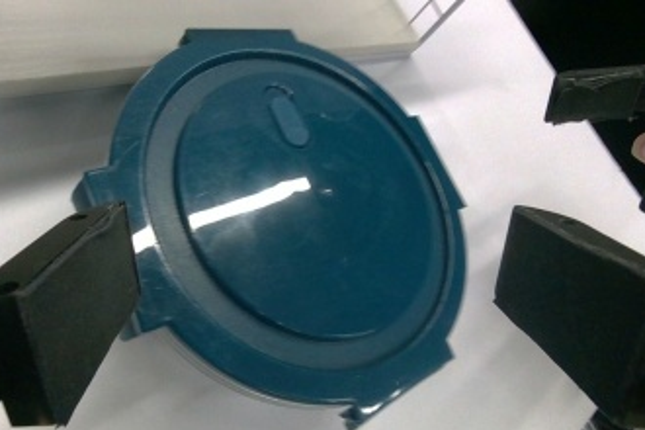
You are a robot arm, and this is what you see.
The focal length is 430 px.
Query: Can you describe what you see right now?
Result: A round, dark teal container lid with clip tabs sits on a white surface between my black gripper fingers, with a pale tray-like object behind it.
Query: From this photo, how wide is the lid at pixel (x=305, y=206)? No need to be exact.
Result: around 14 cm
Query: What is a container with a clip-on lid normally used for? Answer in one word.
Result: Storage
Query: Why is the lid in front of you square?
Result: It isn't square; it's round.
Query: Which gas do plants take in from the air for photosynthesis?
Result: Carbon dioxide
